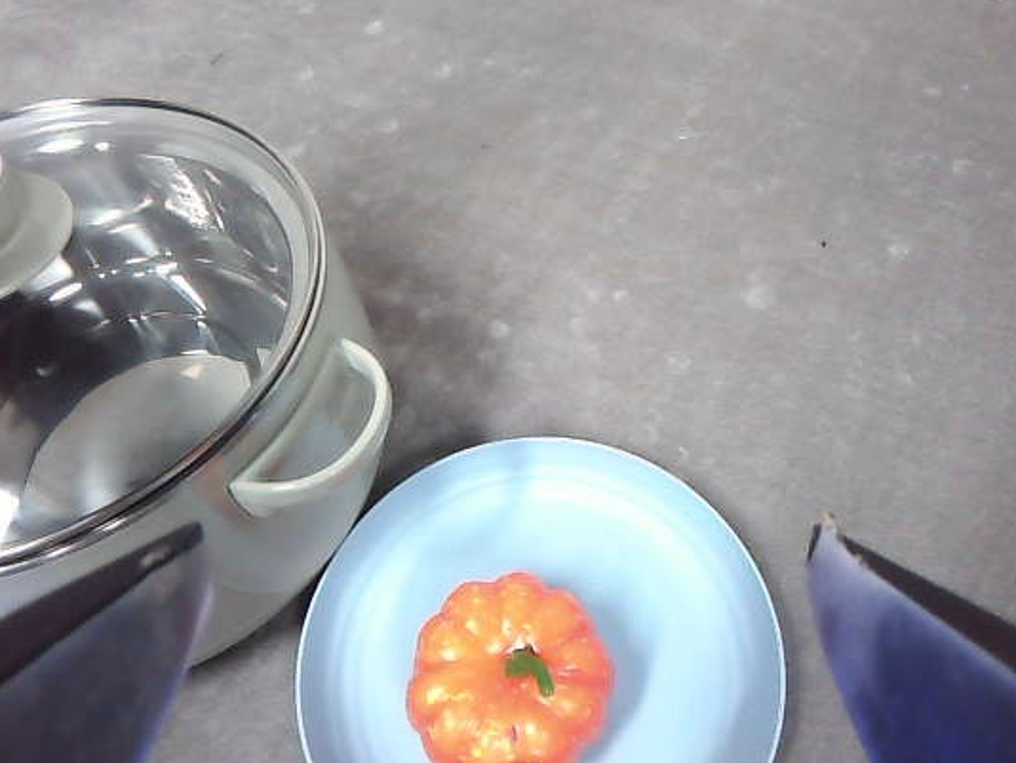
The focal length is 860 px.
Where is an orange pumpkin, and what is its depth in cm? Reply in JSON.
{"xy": [510, 684], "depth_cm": 31.2}
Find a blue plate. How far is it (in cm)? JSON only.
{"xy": [583, 516], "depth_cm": 40.0}
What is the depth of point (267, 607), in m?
0.358
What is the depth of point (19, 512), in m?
0.406
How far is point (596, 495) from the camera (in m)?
0.401
